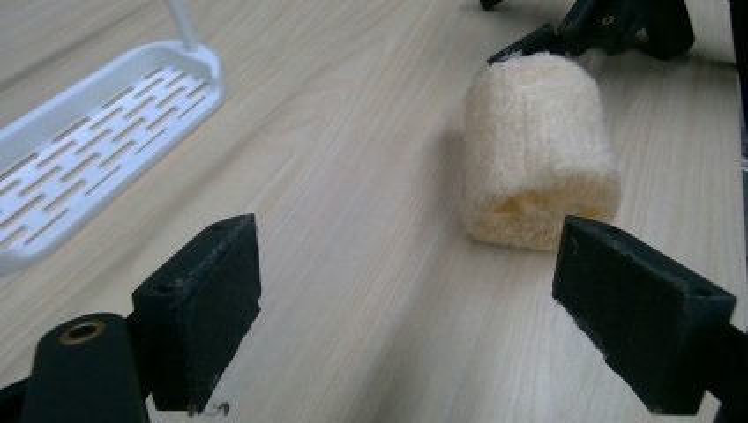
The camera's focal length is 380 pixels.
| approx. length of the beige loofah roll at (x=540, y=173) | 3.4 inches |
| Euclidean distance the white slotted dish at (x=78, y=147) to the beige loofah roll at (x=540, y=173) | 9.1 inches |
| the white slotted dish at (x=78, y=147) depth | 8.1 inches |
